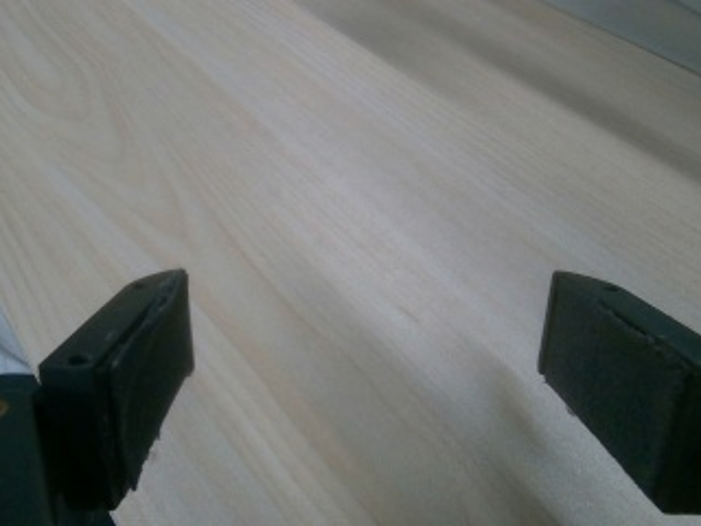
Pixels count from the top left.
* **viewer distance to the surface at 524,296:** 0.14 meters
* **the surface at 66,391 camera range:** 0.06 meters
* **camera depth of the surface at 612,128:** 0.16 meters
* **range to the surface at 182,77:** 0.19 meters
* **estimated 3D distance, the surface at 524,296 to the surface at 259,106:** 0.11 meters
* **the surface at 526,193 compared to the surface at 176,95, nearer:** the surface at 526,193
